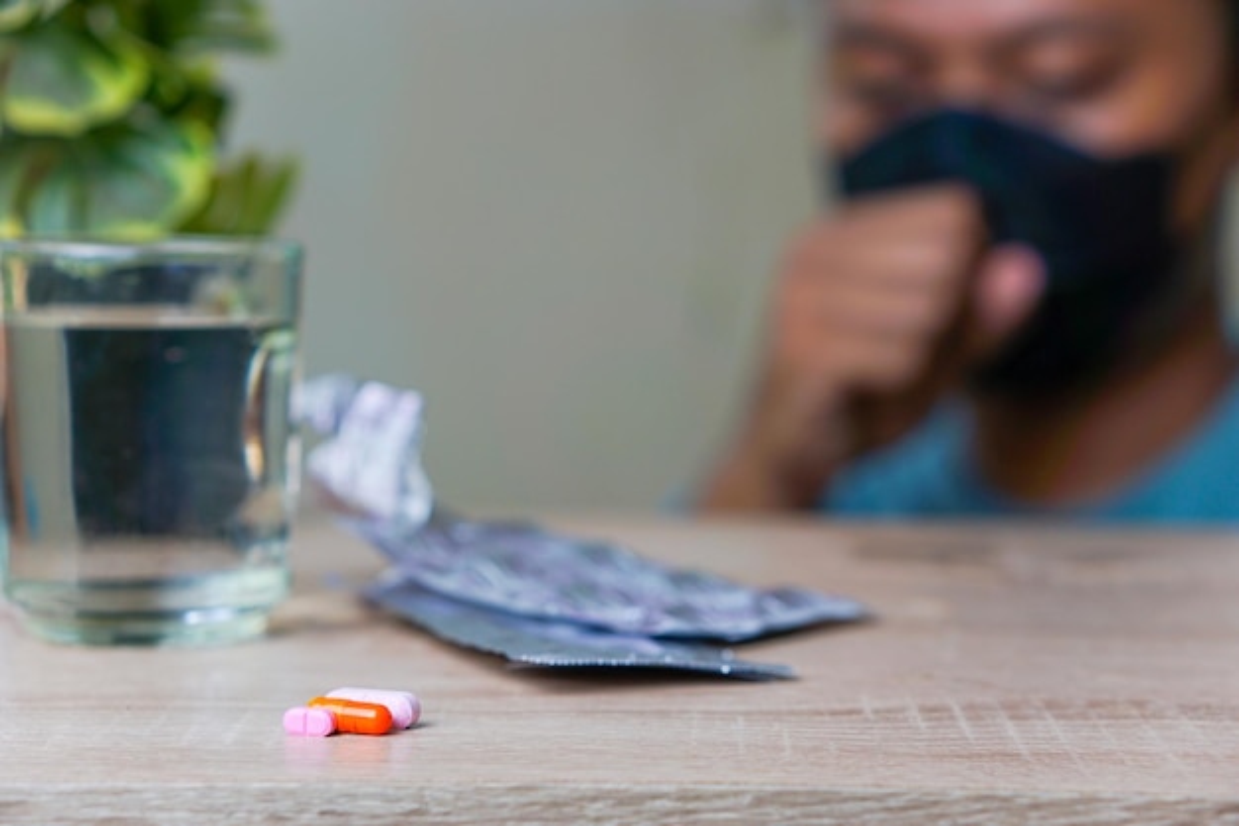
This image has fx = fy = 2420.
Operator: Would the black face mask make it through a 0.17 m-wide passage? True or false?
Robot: True.
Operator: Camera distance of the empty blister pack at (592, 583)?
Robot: It's roughly 0.559 m from the lens.
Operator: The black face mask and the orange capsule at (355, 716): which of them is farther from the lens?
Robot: The black face mask sits farther back.
